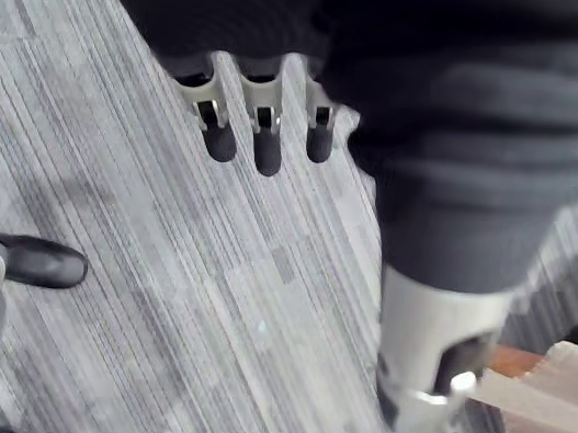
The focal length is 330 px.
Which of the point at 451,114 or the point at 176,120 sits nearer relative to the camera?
the point at 451,114

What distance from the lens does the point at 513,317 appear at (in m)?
0.809

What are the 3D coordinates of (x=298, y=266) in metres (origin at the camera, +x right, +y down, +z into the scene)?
(0.020, 0.097, 0.638)

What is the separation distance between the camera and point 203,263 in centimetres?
57.2

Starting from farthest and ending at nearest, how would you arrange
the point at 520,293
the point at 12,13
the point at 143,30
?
the point at 520,293
the point at 12,13
the point at 143,30

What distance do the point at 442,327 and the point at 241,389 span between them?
0.619m

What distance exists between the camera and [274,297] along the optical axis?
24.34 inches

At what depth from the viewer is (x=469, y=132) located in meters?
0.047

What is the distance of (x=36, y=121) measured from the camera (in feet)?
1.602

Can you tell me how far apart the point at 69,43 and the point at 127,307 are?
412 mm

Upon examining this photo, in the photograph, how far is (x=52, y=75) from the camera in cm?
49.6

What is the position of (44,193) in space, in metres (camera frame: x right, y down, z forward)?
(-0.355, -0.034, 0.491)

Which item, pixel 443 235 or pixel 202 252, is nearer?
pixel 443 235

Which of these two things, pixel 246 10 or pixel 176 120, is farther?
pixel 176 120

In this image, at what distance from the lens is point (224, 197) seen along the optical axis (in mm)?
587

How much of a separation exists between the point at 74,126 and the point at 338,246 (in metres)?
0.496

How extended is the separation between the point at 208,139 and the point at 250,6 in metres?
0.096

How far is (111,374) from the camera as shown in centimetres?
52.3

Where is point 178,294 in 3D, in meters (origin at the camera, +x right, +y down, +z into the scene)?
(-0.184, 0.129, 0.558)

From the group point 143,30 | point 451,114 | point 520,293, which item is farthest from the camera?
point 520,293

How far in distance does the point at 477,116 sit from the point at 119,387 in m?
0.628

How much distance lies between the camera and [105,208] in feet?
1.706

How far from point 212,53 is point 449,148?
7.8 cm
